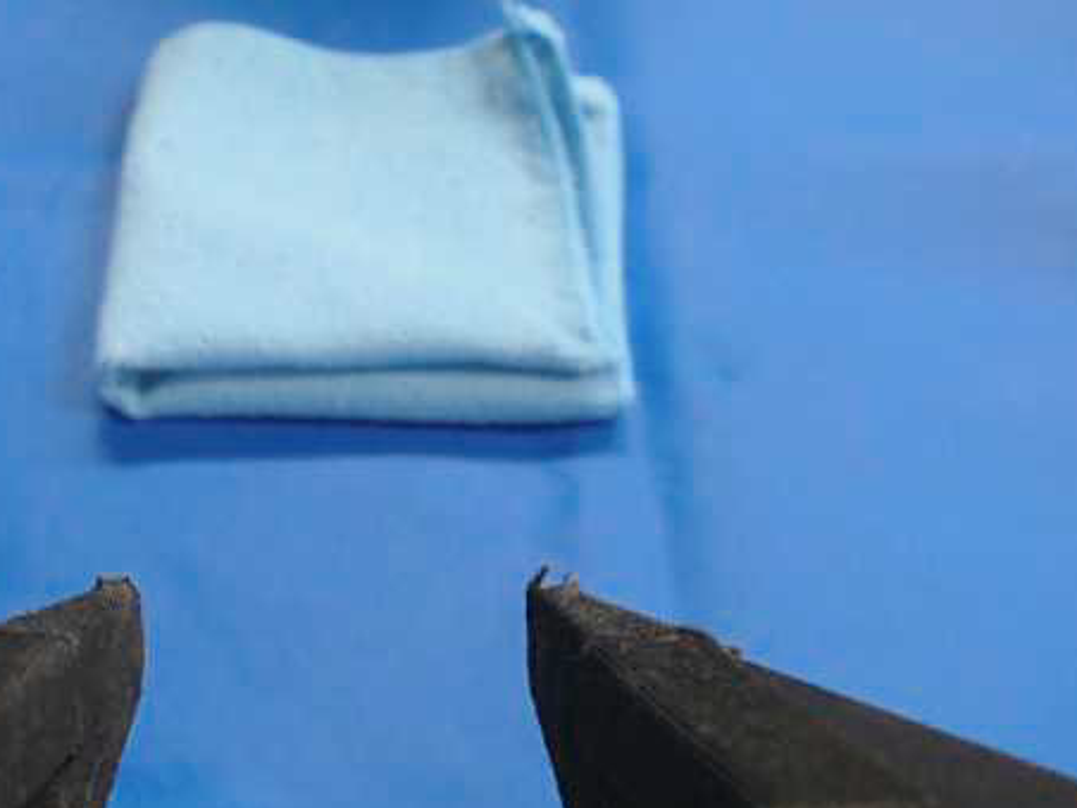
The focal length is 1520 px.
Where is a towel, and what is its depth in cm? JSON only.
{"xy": [365, 227], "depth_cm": 44.4}
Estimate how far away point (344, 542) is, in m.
0.381
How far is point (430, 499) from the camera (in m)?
0.390
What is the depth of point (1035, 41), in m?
0.512
